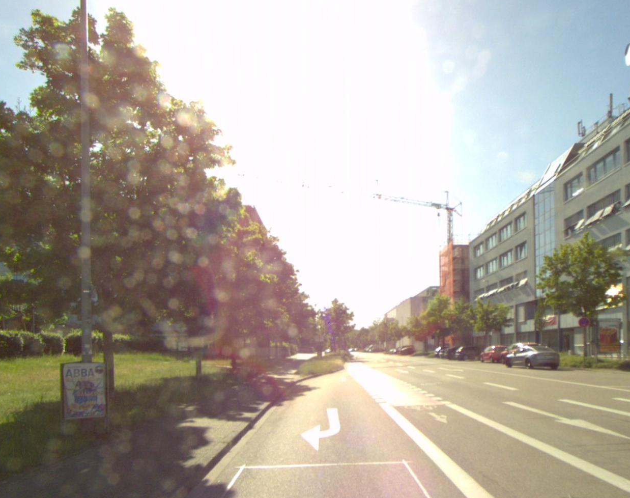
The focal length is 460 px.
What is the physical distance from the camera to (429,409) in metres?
11.3

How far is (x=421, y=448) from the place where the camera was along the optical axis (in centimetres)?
692

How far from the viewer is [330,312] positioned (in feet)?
197

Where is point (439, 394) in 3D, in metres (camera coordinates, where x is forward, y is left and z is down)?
(14.57, -4.18, 4.78)

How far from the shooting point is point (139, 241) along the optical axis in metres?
9.37

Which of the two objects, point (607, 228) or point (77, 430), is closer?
point (77, 430)

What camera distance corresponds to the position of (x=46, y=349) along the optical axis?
34214mm

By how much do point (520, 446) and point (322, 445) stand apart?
10.6ft

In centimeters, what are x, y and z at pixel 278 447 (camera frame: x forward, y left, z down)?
(746, 62, 336)

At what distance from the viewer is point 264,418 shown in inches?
421

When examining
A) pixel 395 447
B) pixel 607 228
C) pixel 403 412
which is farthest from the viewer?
pixel 607 228

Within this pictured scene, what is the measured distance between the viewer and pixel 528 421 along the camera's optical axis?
9.06 m

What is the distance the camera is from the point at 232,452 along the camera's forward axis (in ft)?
22.8

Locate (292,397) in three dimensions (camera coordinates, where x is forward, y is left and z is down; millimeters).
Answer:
(15359, 757, 5085)

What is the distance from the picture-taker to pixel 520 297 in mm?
55891

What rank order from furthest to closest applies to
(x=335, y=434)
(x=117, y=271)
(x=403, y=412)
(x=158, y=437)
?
(x=403, y=412)
(x=117, y=271)
(x=335, y=434)
(x=158, y=437)

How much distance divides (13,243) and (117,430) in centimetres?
485

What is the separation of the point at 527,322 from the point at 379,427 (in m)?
51.0

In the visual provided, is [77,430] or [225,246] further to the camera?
[225,246]

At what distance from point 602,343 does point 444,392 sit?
1563 centimetres

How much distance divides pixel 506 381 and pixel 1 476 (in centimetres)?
1780

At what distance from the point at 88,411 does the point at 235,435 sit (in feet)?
8.08

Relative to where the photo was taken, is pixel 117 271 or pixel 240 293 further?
pixel 240 293
